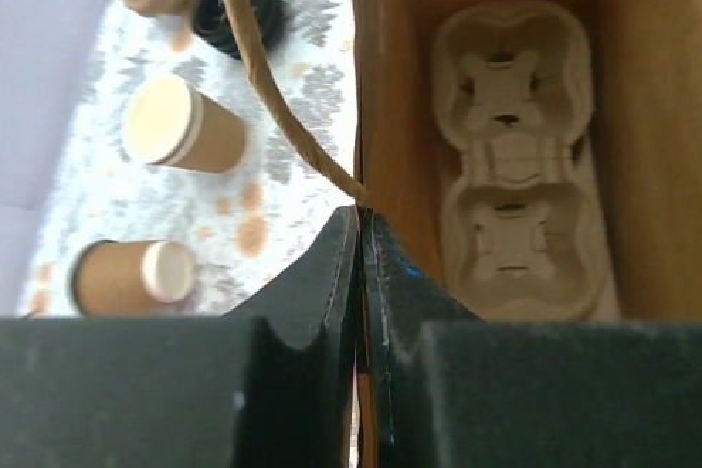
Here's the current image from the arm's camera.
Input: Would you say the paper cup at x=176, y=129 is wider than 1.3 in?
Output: Yes
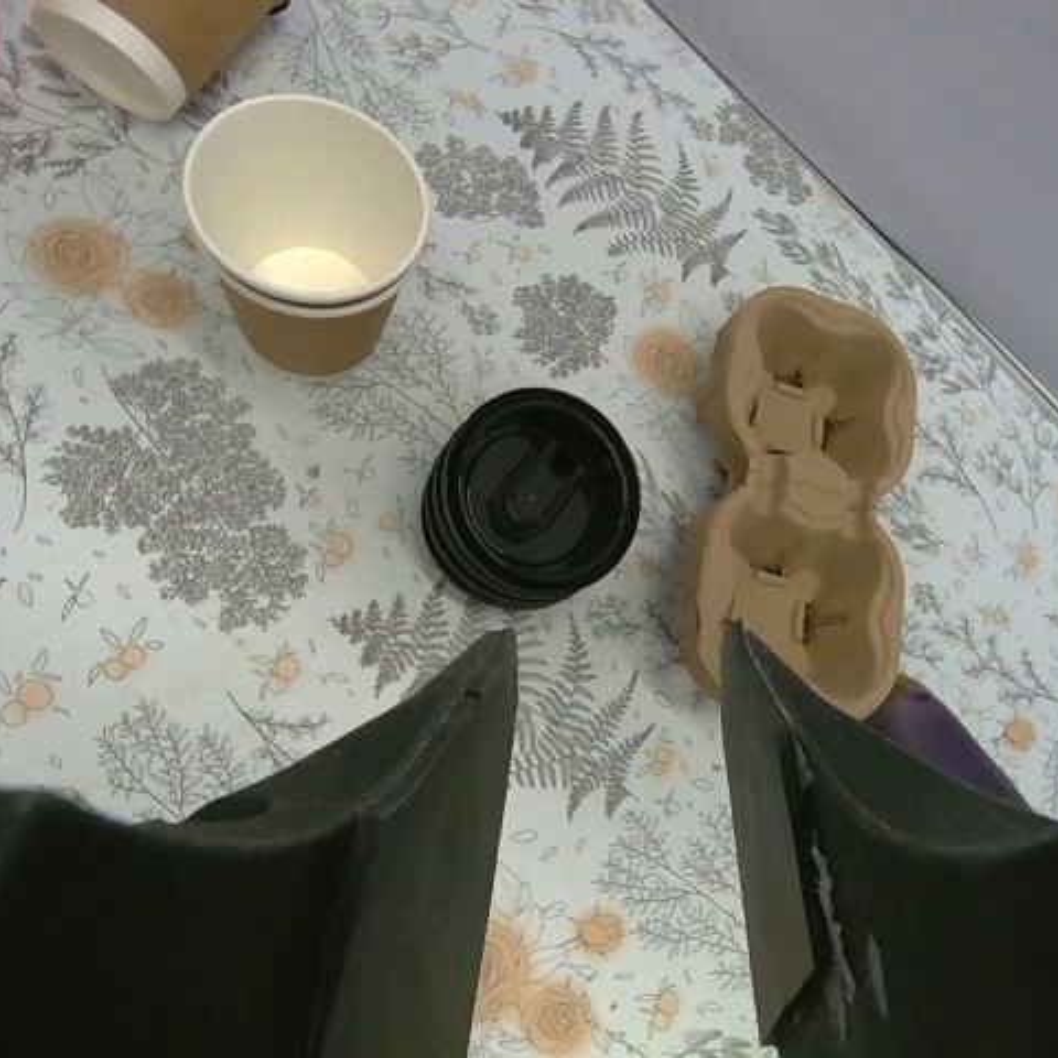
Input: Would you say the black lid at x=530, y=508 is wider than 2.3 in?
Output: Yes
